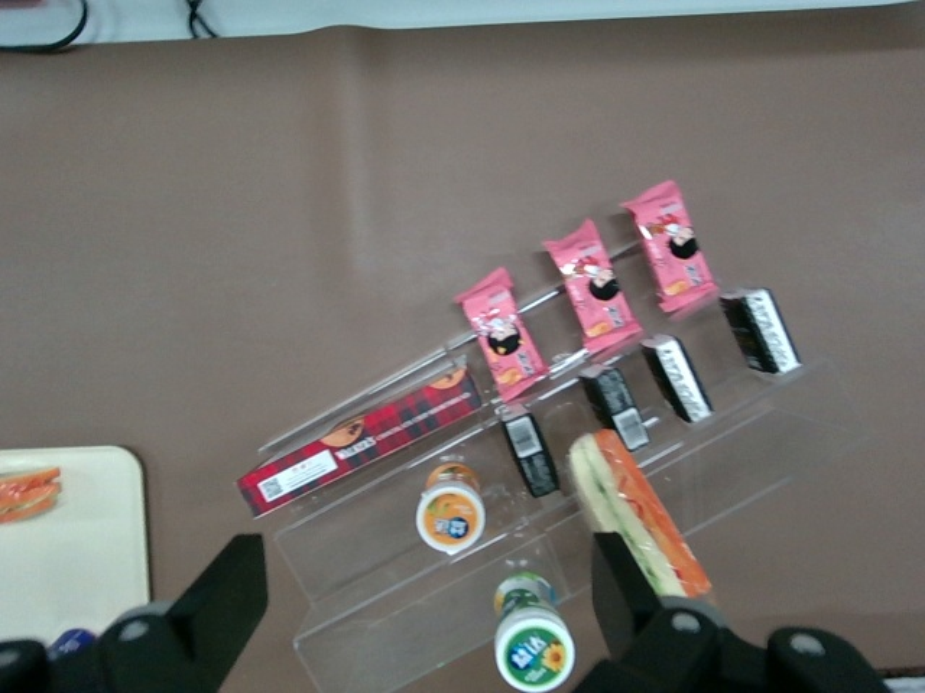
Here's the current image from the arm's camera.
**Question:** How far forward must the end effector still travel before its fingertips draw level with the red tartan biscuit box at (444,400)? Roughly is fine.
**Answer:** 0.35 meters in the pointing direction.

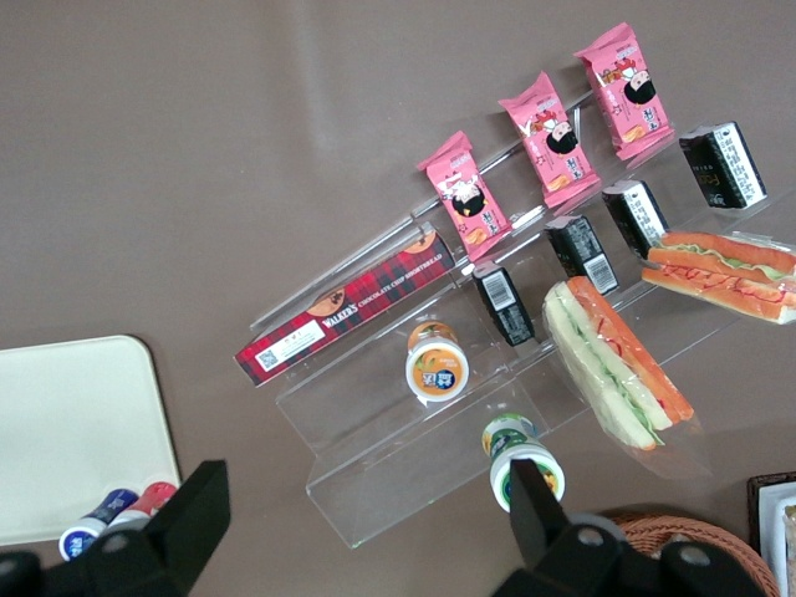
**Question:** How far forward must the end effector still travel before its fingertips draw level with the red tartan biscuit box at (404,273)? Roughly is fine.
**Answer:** 0.31 meters in the pointing direction.

